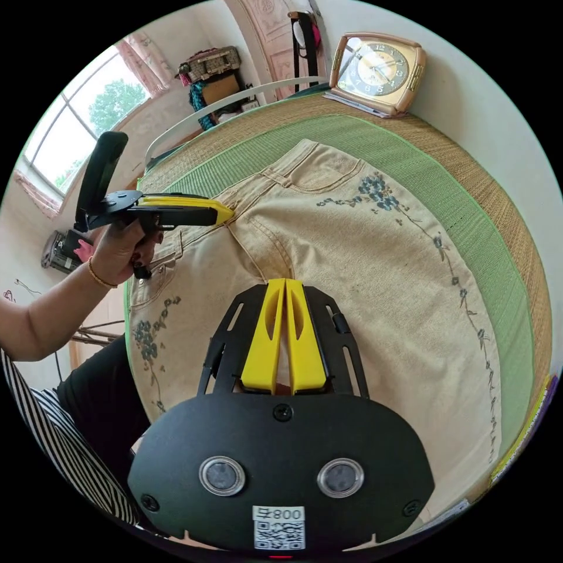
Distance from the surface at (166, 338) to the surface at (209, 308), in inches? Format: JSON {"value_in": 3.4}
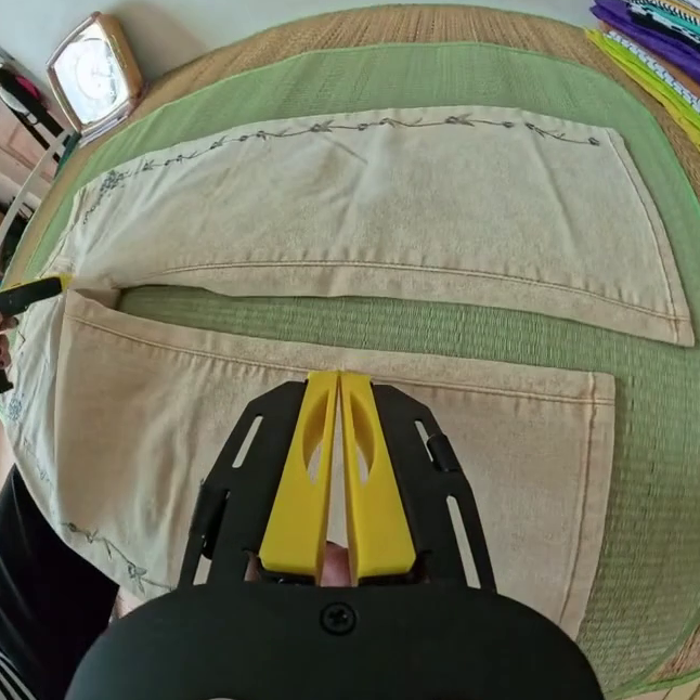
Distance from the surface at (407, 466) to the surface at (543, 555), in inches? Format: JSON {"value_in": 5.1}
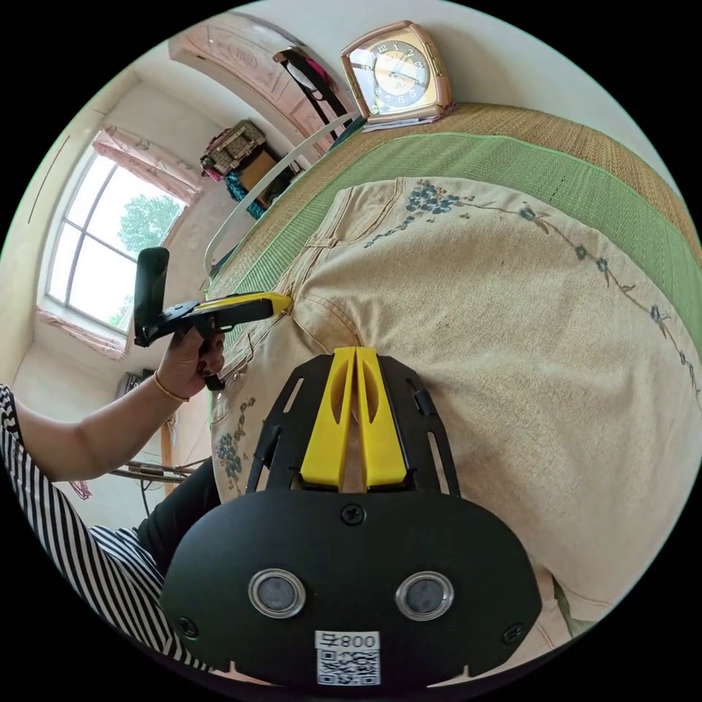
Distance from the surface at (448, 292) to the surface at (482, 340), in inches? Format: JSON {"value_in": 1.8}
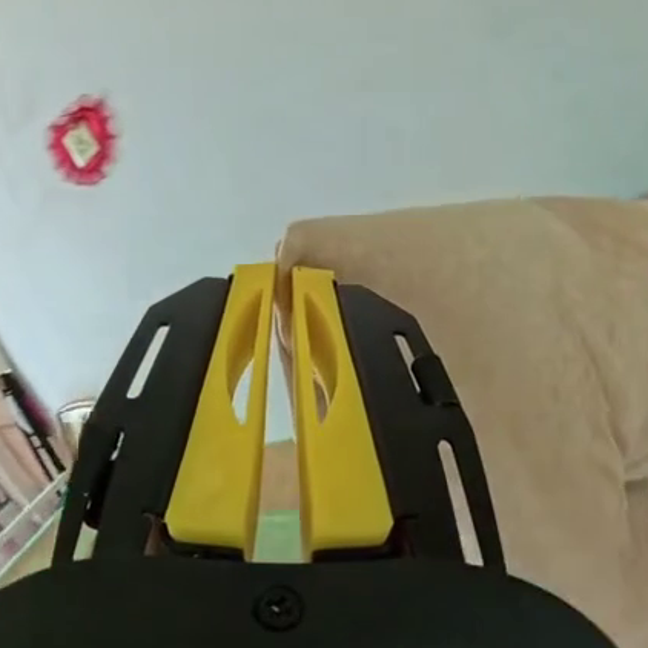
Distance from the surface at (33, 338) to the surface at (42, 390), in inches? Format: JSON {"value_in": 10.9}
